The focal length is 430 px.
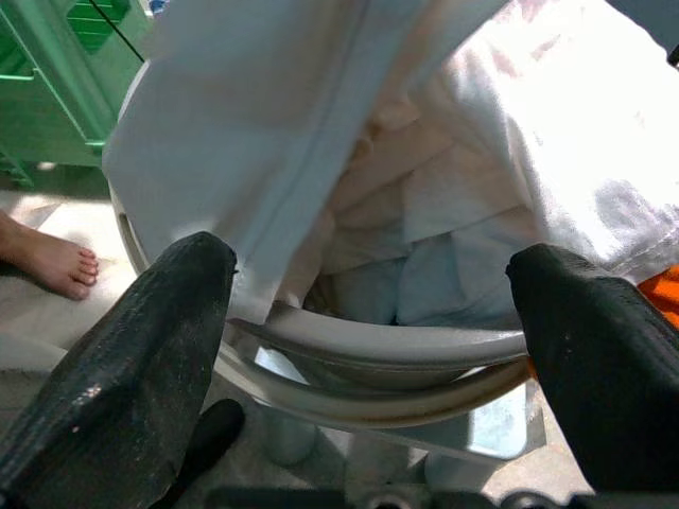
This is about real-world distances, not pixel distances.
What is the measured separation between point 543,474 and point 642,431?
26.68 inches

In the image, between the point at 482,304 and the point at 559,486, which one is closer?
the point at 482,304

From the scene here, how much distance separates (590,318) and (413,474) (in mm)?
650

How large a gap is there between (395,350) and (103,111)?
82.0 cm

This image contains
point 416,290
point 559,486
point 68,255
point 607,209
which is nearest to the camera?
point 607,209

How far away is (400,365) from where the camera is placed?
0.553ft

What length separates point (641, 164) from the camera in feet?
0.496

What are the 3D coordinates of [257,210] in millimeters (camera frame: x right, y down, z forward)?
(-31, -12, 154)

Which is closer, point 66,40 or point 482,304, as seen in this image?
point 482,304

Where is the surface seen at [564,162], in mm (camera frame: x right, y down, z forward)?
(79, -29, 149)

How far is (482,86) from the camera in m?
0.148

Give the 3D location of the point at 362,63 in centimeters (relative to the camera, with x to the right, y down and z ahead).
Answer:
(0.6, -5.4, 12.7)

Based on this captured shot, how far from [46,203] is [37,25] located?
1.368ft

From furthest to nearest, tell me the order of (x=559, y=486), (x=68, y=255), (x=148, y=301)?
(x=68, y=255) > (x=559, y=486) > (x=148, y=301)

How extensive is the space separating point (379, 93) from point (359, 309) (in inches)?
5.09

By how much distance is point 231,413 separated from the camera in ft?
2.162

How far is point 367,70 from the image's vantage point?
0.128 metres

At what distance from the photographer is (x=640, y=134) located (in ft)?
0.527

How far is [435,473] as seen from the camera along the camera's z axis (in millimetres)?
579

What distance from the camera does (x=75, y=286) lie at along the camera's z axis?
2.606 ft

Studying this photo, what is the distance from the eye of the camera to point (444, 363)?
16.2 centimetres

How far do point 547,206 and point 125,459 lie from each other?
140 millimetres
